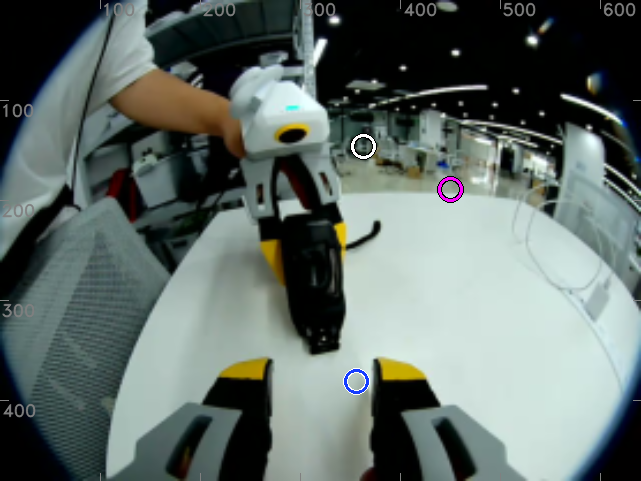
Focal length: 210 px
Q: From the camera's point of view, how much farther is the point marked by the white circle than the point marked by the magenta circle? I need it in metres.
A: 1.91 meters
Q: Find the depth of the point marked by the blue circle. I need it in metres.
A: 0.13 meters
